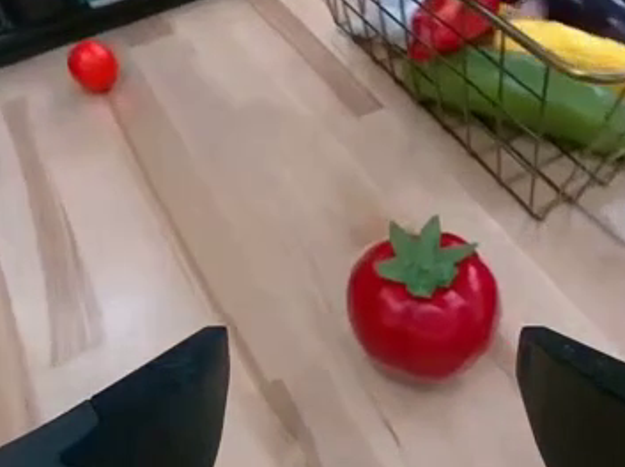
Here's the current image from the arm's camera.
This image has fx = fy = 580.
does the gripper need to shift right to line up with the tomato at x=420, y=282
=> Yes
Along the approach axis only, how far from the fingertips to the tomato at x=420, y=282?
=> Roughly 5.0 in
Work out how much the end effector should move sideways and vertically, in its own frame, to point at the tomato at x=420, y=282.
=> Right by 1.0 in and down by 1.5 in
